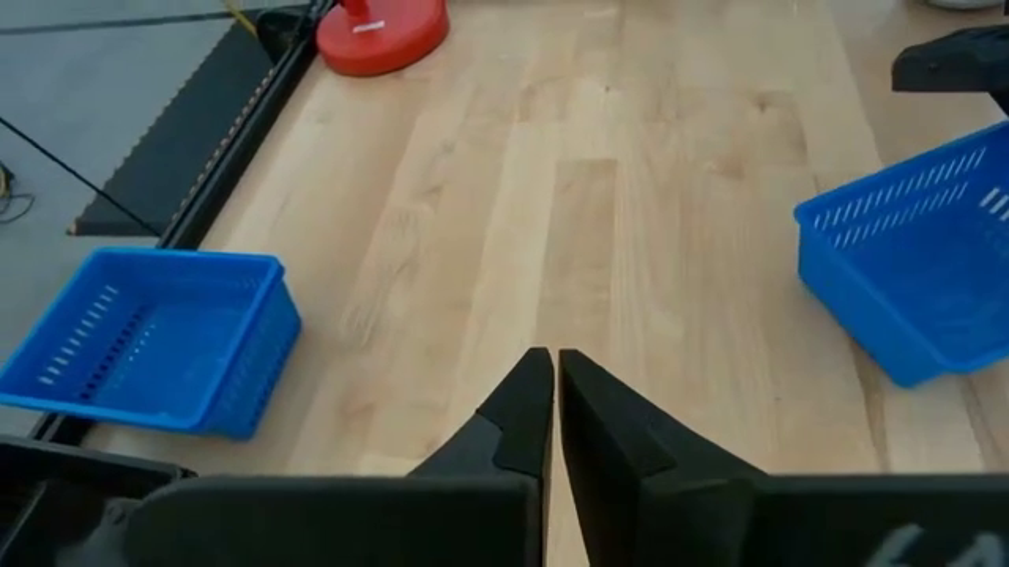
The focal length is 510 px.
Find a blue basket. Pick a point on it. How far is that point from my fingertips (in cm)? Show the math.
Where the fingertips would meet: pixel (556, 378), depth ≈ 11.0 cm
Blue basket: pixel (155, 348), depth ≈ 36.5 cm
Ahead = object depth − fingertip depth = 36.5 − 11.0 = 25.5 cm
Right of the fingertips ≈ -26.5 cm
Down from the fingertips ≈ 2.4 cm
Distance = √(ahead² + right² + down²) = √(25.5² + (-26.5)² + 2.4²) = 36.9 cm
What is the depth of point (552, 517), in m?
0.267
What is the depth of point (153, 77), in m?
2.298
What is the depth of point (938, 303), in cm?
29.6
